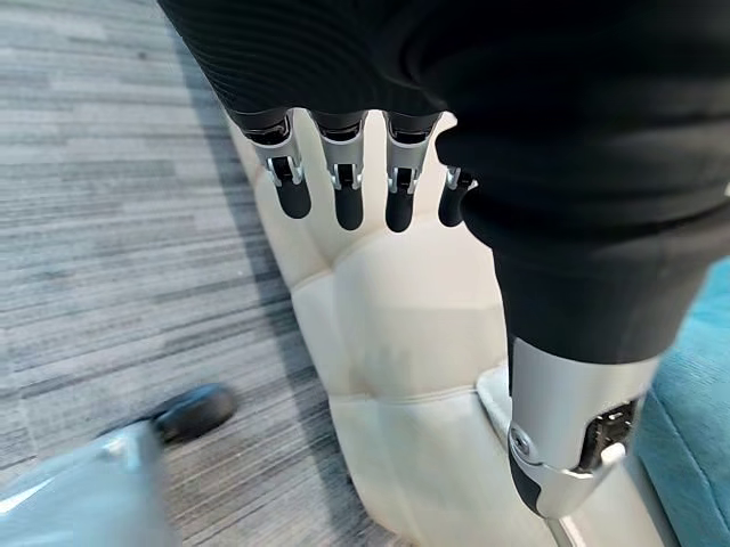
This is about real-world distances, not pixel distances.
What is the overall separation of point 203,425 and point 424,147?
0.54m

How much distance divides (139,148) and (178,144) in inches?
2.48

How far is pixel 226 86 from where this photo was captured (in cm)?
8.0

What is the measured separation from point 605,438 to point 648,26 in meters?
0.06

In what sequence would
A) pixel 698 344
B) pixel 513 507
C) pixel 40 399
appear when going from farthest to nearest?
pixel 40 399 → pixel 513 507 → pixel 698 344

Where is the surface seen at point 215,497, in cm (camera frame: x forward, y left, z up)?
(54.0, 23.7, -30.8)

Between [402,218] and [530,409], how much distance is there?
0.450ft

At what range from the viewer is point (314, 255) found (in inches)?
19.26

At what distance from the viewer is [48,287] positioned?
1.658ft

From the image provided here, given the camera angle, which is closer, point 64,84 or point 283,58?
point 283,58

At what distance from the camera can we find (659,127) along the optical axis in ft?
0.13

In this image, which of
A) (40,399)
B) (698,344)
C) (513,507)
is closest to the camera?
(698,344)

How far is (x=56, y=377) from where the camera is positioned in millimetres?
487

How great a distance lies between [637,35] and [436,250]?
1.151 feet

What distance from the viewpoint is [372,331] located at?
42.0cm

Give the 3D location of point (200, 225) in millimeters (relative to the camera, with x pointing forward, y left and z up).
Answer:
(626, 301, 121)

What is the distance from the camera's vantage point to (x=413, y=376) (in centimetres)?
38.9

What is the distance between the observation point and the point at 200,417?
531 millimetres

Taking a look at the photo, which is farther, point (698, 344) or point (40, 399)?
point (40, 399)

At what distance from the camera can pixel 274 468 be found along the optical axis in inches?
23.22

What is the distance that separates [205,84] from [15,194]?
1.242 ft

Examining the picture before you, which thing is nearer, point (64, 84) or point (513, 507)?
point (513, 507)

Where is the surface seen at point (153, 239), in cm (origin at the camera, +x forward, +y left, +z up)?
(58.4, 35.7, 8.9)
